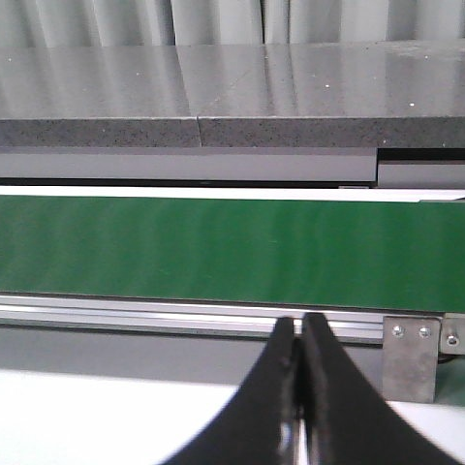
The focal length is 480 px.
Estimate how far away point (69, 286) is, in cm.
33.1
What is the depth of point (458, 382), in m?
0.33
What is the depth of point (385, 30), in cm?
111.8
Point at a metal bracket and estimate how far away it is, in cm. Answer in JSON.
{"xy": [410, 336], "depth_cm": 29.4}
